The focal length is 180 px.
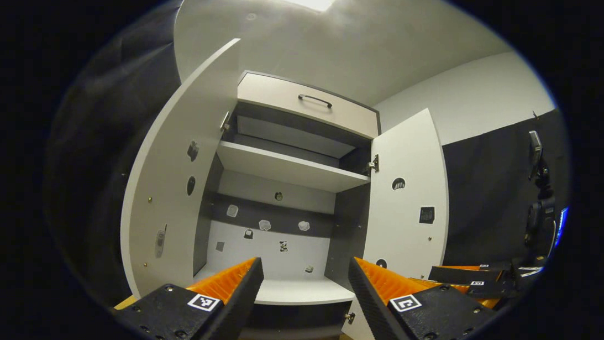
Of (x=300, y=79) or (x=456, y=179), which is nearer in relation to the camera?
(x=456, y=179)

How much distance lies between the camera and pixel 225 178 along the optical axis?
26.14 inches

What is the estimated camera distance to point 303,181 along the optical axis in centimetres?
65.5

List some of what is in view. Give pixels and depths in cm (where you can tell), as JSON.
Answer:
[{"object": "stand", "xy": [540, 200]}, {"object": "dark bar handle", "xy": [315, 99], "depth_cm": 52.9}, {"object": "white shelf", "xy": [290, 170], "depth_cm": 54.2}, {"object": "shoe cabinet", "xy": [296, 294], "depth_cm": 40.8}]

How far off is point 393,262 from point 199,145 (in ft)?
1.576

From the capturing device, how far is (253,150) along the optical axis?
16.38 inches

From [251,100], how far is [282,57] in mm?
1508

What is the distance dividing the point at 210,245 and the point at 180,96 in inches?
25.04

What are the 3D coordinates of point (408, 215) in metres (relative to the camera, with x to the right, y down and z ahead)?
(0.234, 0.110, 0.326)

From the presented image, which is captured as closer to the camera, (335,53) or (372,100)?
(335,53)

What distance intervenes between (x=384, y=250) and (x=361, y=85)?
6.603 feet

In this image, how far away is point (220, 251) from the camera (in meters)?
0.574

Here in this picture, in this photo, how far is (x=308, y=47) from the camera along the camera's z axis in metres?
1.331

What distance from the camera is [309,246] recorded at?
2.264ft

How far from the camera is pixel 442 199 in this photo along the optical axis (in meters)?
0.251

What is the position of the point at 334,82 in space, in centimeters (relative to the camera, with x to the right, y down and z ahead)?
(36.5, -115.8, 178.7)

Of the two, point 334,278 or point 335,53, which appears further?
point 335,53

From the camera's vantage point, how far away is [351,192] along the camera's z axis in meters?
0.647
